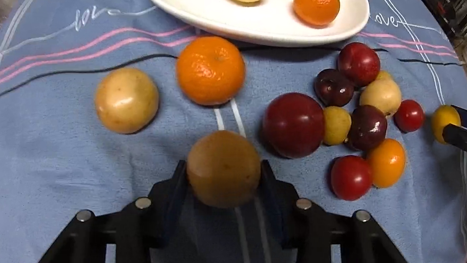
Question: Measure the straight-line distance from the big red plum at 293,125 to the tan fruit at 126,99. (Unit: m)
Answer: 0.100 meters

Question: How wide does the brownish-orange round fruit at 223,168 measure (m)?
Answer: 0.040 meters

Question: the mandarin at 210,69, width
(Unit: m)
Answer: 0.045 meters

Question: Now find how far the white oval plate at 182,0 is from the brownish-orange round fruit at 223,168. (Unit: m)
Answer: 0.157 meters

